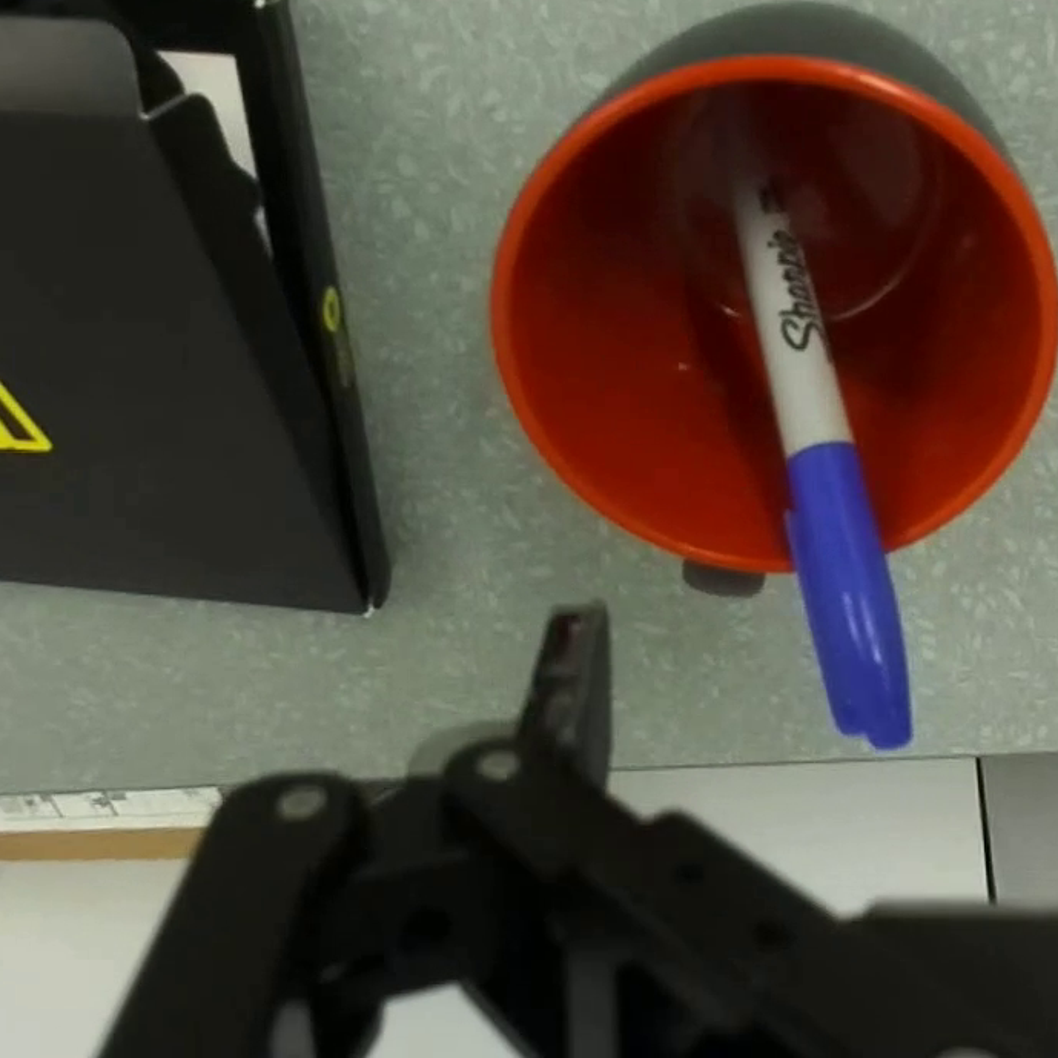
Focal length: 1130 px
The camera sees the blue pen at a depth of eighteen centimetres.
